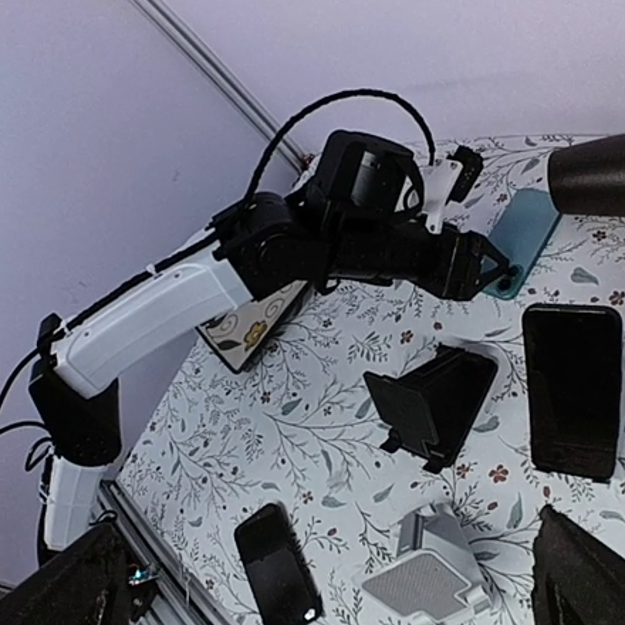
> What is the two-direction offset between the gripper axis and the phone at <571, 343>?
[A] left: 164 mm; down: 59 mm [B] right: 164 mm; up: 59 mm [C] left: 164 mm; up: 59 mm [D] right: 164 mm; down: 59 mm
D
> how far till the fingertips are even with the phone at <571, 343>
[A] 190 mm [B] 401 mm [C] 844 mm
A
